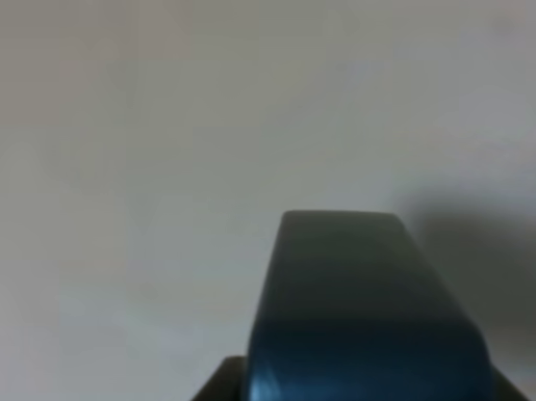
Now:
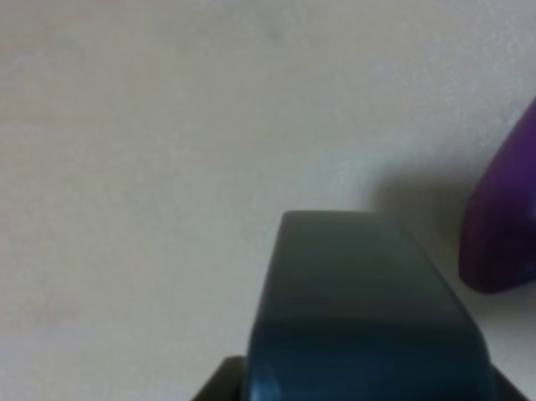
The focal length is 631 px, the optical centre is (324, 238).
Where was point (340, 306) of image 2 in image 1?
on the gripper
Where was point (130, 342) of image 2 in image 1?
out of view
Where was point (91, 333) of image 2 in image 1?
out of view
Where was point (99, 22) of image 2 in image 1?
out of view
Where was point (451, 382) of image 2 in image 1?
on the gripper
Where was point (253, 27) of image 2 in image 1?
out of view
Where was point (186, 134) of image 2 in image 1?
out of view
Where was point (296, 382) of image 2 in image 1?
moved
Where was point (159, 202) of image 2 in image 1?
out of view
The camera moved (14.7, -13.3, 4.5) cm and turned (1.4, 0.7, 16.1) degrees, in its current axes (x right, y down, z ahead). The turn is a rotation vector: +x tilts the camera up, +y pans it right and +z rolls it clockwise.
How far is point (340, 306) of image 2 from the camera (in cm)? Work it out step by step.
Match in image 1: it moves with the camera, so can't triangulate
Depth ≈ 10.2 cm
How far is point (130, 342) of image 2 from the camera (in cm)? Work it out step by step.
Match in image 1: out of view, so can't triangulate
Depth ≈ 22.2 cm
